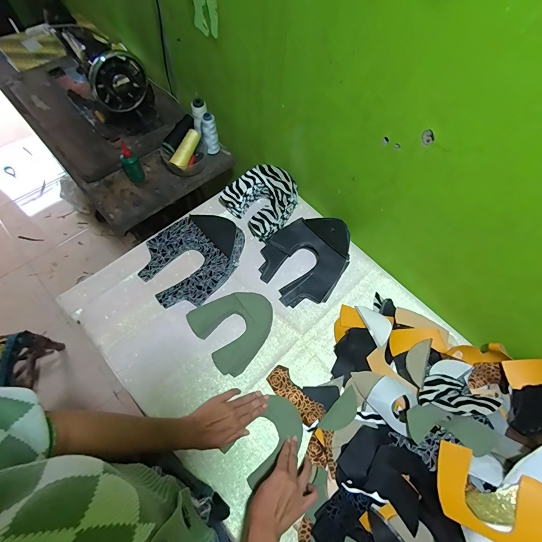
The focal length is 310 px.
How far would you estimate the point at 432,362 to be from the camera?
64.7 cm

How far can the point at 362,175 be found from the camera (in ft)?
2.08

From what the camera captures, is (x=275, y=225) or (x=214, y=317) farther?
(x=275, y=225)

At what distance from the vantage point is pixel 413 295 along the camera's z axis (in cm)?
73.3

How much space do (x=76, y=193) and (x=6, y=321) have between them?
25.97 inches

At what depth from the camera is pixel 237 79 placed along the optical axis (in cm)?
80.1

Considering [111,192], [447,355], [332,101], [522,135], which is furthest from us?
[111,192]

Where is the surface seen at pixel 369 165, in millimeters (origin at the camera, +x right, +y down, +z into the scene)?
(192, -206, 606)

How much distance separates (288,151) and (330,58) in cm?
26.0

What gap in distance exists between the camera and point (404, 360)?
0.65 metres

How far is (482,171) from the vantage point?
1.476ft

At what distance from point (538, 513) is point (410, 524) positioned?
183 mm

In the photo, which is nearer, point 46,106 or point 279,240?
point 279,240

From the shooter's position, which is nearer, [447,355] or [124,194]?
[447,355]

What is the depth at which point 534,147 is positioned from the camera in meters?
0.39

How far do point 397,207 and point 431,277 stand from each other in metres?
0.17

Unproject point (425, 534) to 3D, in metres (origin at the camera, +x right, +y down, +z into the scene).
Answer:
(0.250, 0.424, 0.500)

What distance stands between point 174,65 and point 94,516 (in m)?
1.03

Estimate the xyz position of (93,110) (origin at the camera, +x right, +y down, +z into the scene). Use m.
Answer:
(-0.517, -0.466, 0.902)

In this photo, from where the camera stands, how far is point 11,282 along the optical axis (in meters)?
1.43

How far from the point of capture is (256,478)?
56.0cm

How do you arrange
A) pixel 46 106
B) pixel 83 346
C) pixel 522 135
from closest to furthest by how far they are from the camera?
1. pixel 522 135
2. pixel 46 106
3. pixel 83 346

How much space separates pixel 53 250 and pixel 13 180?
0.61 meters
